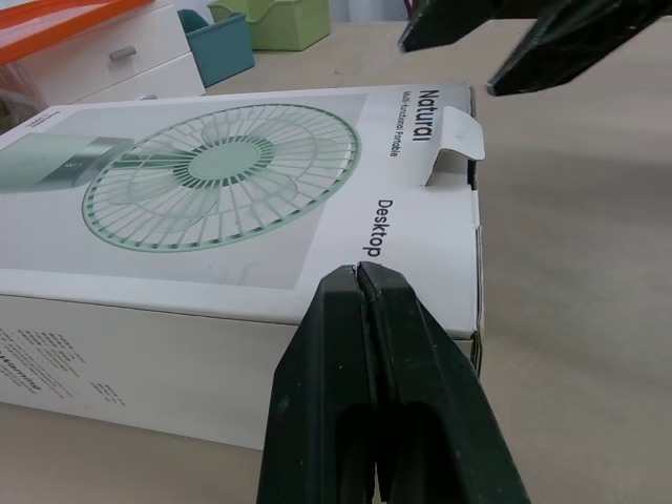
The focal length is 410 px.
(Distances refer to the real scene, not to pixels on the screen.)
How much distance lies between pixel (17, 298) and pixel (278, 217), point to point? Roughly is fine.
8cm
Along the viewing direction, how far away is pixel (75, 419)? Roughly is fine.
17cm
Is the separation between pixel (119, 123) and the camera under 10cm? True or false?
false
